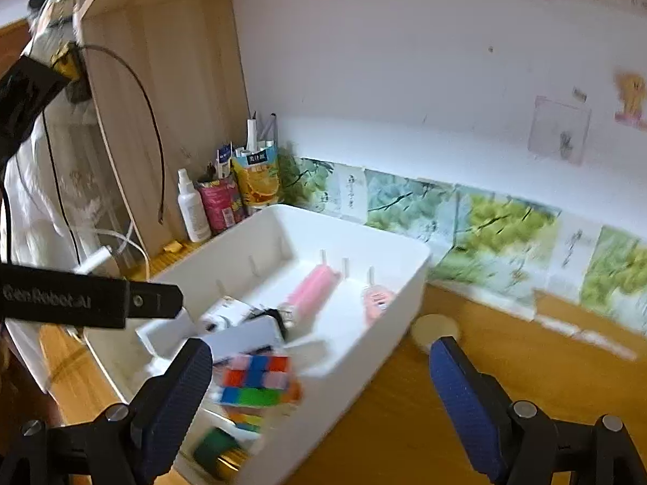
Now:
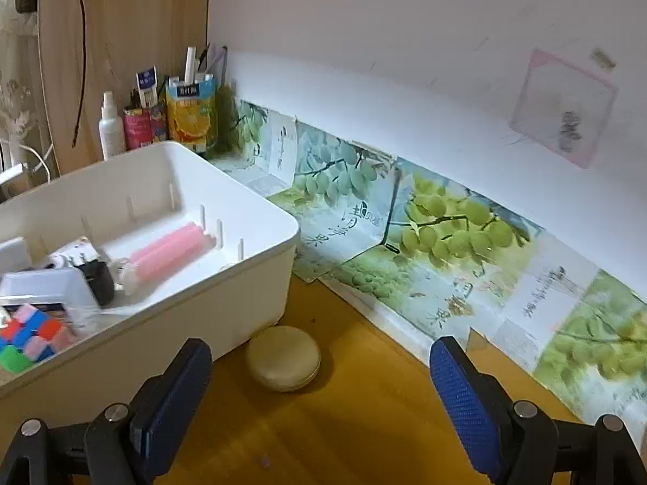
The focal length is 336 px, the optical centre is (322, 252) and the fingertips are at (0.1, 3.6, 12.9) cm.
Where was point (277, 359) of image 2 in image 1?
[435, 335]
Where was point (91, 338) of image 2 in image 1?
[341, 355]
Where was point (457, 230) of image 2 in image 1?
[506, 225]
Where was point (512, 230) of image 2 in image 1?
[542, 216]
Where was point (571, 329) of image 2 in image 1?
[595, 269]
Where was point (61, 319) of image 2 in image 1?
[279, 355]
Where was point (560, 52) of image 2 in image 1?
[552, 96]
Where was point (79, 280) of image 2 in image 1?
[275, 324]
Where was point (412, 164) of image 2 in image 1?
[467, 187]
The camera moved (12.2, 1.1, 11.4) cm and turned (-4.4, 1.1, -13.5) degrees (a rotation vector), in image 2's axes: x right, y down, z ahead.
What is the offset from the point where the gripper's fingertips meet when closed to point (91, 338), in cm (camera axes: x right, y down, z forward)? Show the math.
In image 1: (341, 355)
Lens distortion: too large to triangulate
Depth by eye: about 13.5 cm
Right of the camera: about -11.6 cm
Down from the camera: about 4.3 cm
From the fingertips = (right, down, depth) - fingertips = (-11.6, 4.3, 13.5) - (0.1, 3.6, 12.9) = (-11.7, 0.7, 0.6) cm
Between the fingers? no
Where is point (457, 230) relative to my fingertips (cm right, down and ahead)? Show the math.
In image 1: (506, 225)
Lens distortion: too large to triangulate
Depth by eye: about 29.6 cm
Right of the camera: about 12.7 cm
Down from the camera: about -2.0 cm
From the fingertips = (right, down, depth) - fingertips = (12.7, -2.0, 29.6) - (0.1, 3.6, 12.9) = (12.6, -5.6, 16.7) cm
Between the fingers? no
